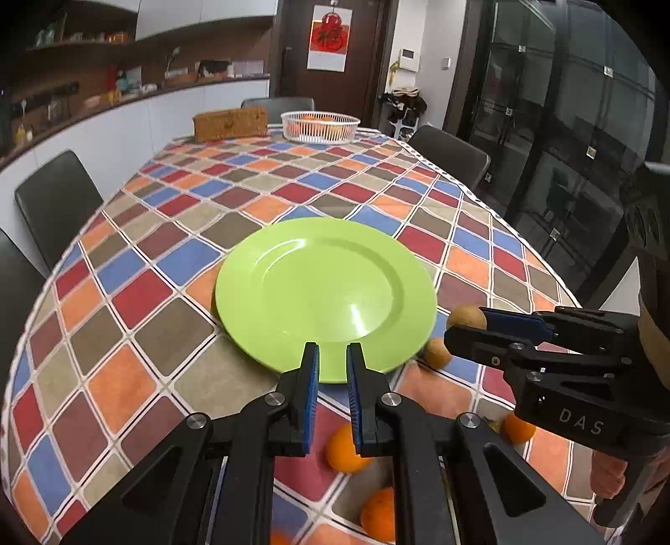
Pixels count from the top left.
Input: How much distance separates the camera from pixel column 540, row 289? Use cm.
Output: 30.8 cm
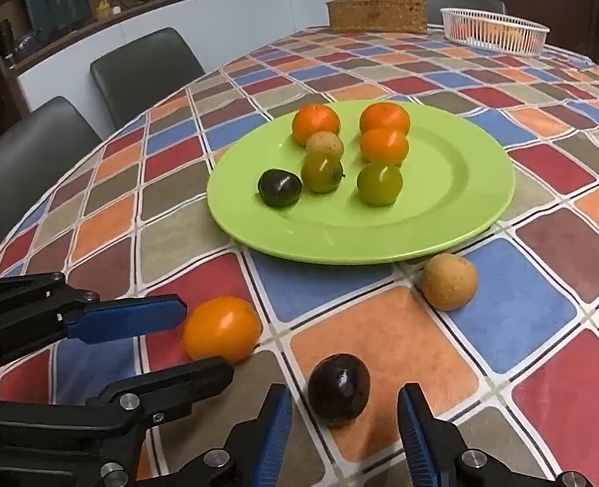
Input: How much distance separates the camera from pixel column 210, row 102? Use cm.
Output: 46.6 cm
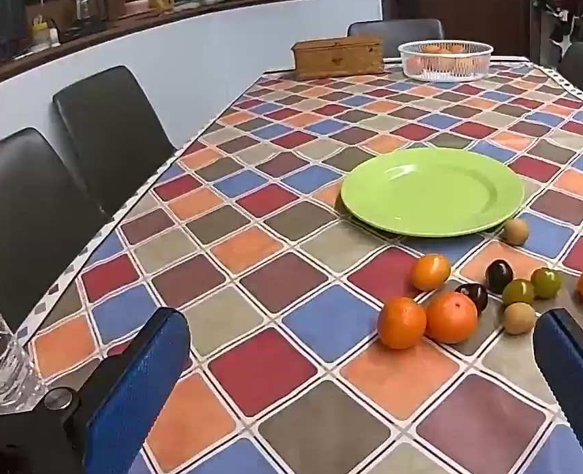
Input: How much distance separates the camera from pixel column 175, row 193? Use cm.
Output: 59.7 cm
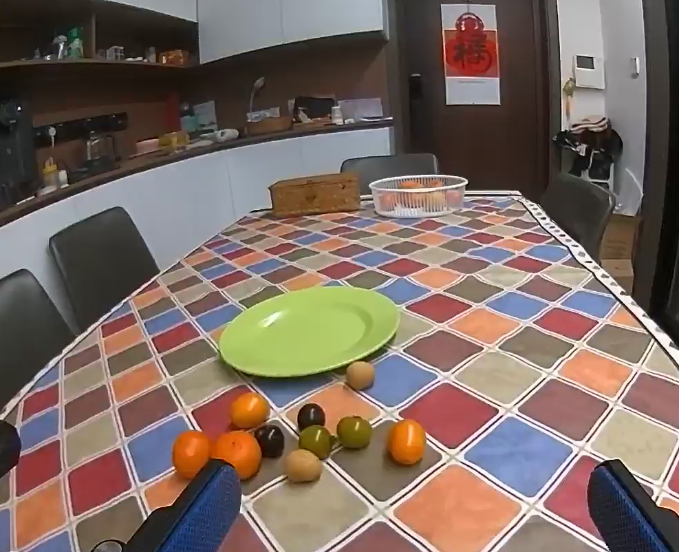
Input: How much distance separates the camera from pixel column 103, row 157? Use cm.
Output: 161.7 cm
